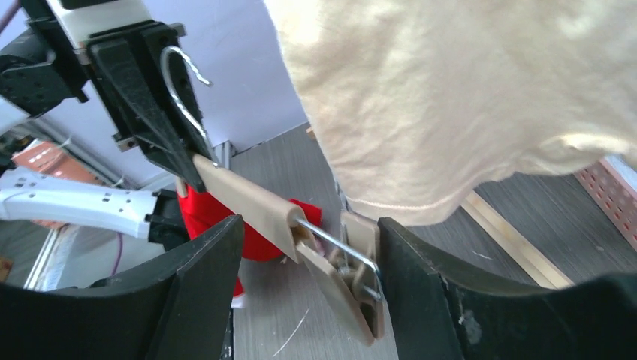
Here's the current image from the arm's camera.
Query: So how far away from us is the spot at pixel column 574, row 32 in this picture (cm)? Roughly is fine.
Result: 14 cm
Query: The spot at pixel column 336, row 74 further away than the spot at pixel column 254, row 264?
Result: No
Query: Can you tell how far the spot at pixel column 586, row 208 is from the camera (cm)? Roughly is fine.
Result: 40 cm
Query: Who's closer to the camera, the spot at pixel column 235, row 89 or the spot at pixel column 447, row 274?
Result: The spot at pixel column 447, row 274
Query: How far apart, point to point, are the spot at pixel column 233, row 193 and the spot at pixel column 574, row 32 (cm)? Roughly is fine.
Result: 19 cm
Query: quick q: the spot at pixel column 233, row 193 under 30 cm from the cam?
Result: Yes
